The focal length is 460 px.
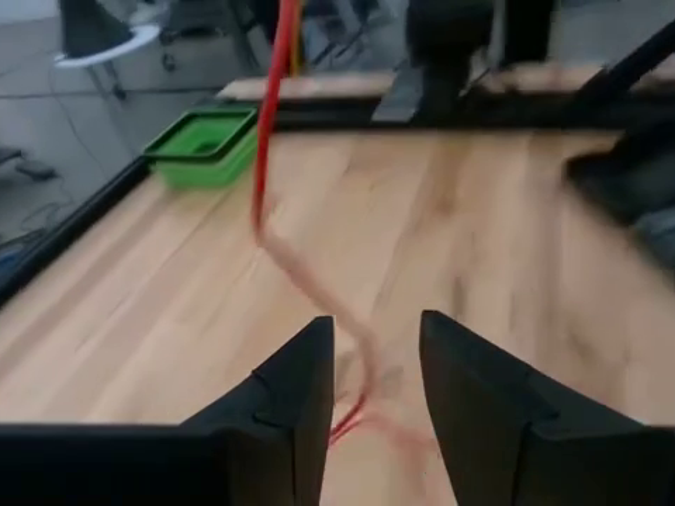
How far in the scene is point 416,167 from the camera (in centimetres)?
49.2

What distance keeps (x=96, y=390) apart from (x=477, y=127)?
45.8 cm

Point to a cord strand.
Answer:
(262, 183)

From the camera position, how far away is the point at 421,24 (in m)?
0.45

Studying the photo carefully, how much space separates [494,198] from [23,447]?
0.43m

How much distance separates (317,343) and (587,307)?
0.30m

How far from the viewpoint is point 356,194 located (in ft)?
1.56

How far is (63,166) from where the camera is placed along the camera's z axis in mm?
2465

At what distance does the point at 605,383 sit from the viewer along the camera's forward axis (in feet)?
0.91

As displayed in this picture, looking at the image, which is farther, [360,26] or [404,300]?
[360,26]

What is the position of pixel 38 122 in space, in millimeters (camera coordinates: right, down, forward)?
(-2010, -875, 3057)

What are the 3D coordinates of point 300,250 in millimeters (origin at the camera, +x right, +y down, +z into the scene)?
(-35, -2, 426)

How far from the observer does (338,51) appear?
7.426 feet

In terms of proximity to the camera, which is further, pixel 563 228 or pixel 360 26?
pixel 360 26

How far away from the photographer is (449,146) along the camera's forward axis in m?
0.51

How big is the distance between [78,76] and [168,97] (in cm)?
120.1

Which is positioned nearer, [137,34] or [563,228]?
[563,228]

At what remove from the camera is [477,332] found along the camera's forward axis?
1.056 ft
